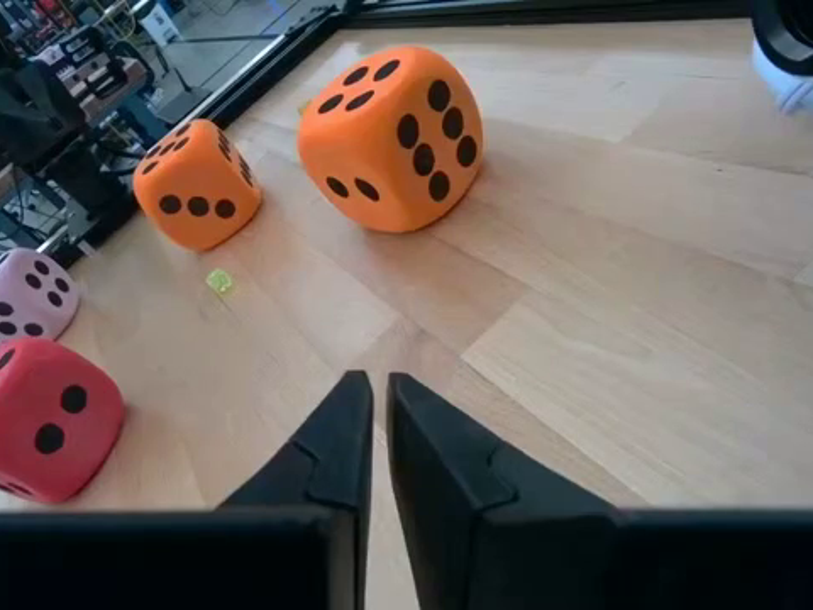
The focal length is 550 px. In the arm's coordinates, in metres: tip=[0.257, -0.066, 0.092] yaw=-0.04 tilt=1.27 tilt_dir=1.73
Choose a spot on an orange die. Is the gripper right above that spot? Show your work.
Orange die: pixel (392, 133)
Spot straight below the gripper: (557, 587)
Gap right in the picture: about 0.000 m
Gap up in the picture: about 0.201 m
Picture right, in the arm's axes = (cos(yaw), sin(yaw)) = (cos(-0.04), sin(-0.04)) = (0.999, -0.040)
Picture up, in the arm's axes = (-sin(yaw), cos(yaw)) = (0.040, 0.999)
Move = gap right * picture right + gap up * picture up = 0.000 * (0.999, -0.040) + 0.201 * (0.040, 0.999) = (0.008, 0.201) m
Target = tip + move = (0.257, -0.066) + (0.008, 0.201) = (0.265, 0.135) m
Length of the move = sqrt(0.008^2 + 0.201^2) = 0.201 m
Lined up (within 0.02 m)? 0.201 >= 0.02, so no
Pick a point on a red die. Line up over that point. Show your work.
Red die: pixel (31, 415)
Spot straight below the gripper: (557, 587)
Gap right in the picture: about -0.248 m
Gap up in the picture: about 0.127 m
Picture right, in the arm's axes = (cos(yaw), sin(yaw)) = (cos(-0.04), sin(-0.04)) = (0.999, -0.040)
Picture up, in the arm's axes = (-sin(yaw), cos(yaw)) = (0.040, 0.999)
Move = gap right * picture right + gap up * picture up = -0.248 * (0.999, -0.040) + 0.127 * (0.040, 0.999) = (-0.243, 0.137) m
Target = tip + move = (0.257, -0.066) + (-0.243, 0.137) = (0.014, 0.071) m
Length of the move = sqrt((-0.243)^2 + 0.137^2) = 0.279 m
Lined up before the move (within 0.02 m)? 0.279 >= 0.02, so no
